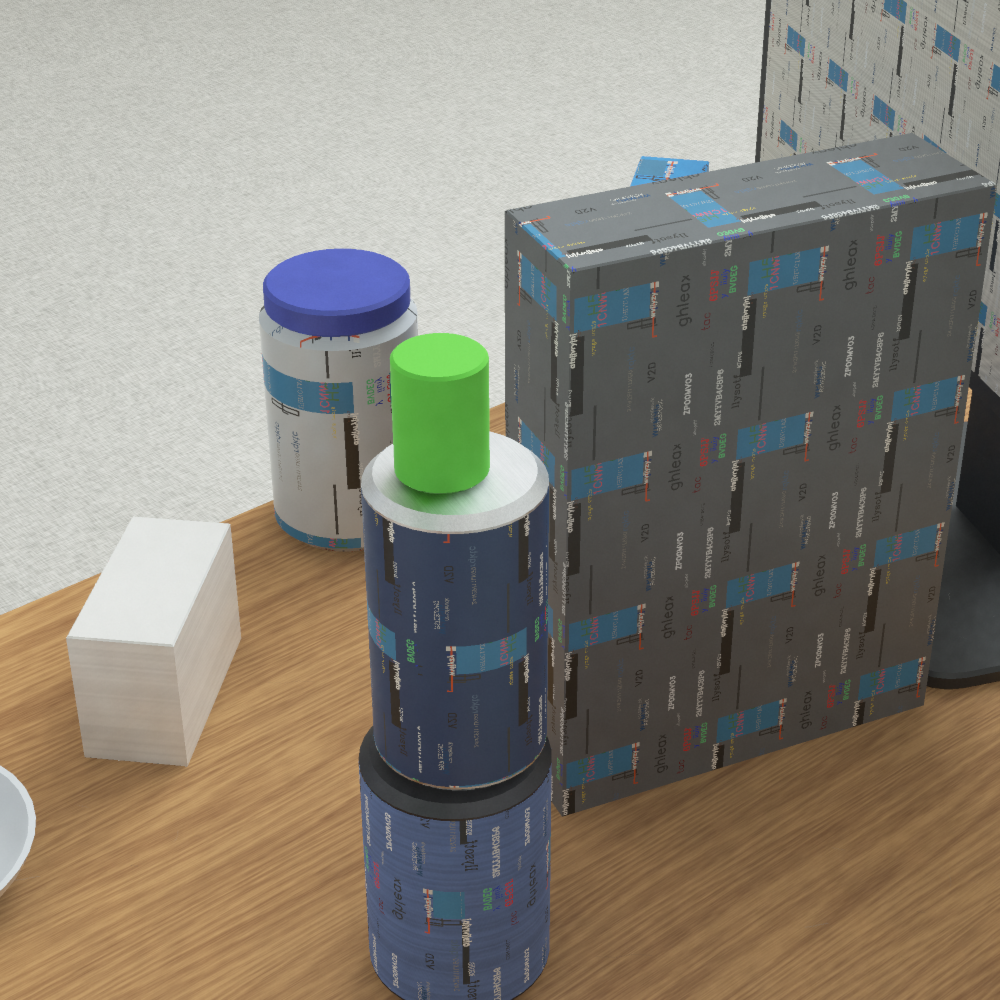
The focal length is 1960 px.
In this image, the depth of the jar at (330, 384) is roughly 39.2 inches.
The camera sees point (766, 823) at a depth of 34.5 inches.
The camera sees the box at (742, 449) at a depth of 32.0 inches.
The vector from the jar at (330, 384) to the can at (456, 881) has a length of 13.2 inches.
